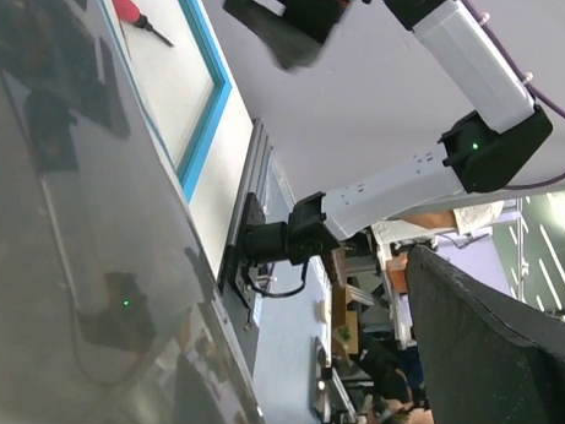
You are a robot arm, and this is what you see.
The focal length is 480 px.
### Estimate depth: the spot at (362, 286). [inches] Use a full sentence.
The depth of the spot at (362, 286) is 130.9 inches.

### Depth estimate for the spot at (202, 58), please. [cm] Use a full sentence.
Measured from the camera, the spot at (202, 58) is 72.5 centimeters away.

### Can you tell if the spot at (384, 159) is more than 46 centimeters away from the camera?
yes

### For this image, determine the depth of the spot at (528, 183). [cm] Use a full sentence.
The spot at (528, 183) appears at a camera distance of 98.9 centimeters.

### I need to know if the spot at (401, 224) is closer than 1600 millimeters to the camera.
no

